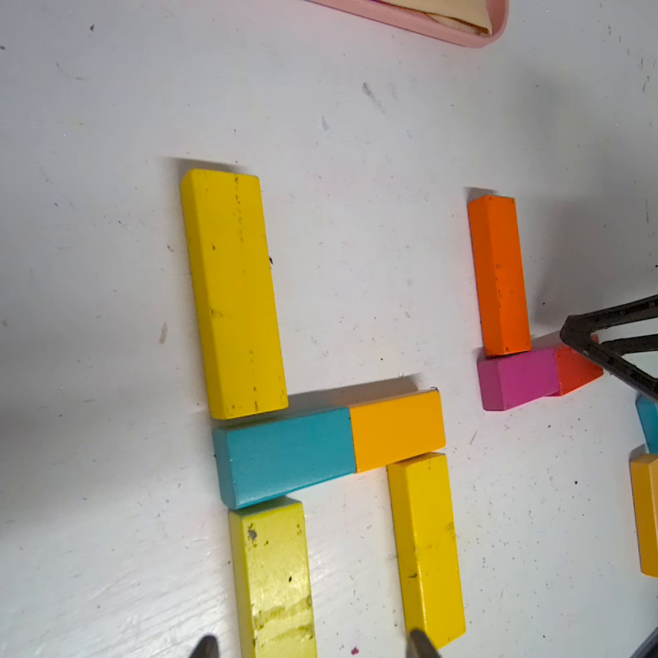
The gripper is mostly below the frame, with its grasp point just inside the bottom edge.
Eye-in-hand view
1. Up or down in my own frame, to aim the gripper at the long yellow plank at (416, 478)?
Shift down.
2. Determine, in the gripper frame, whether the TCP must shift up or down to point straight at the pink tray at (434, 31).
The gripper should go up.
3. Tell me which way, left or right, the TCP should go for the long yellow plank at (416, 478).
Confirmed: right.
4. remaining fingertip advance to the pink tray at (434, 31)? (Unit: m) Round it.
0.25 m more.
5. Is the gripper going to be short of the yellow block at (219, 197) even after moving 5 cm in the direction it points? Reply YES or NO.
YES
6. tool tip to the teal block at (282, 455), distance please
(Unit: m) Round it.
Estimated at 0.09 m.
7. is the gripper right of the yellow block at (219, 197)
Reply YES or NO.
YES
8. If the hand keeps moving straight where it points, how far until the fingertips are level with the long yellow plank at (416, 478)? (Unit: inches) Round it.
Roughly 5 in.
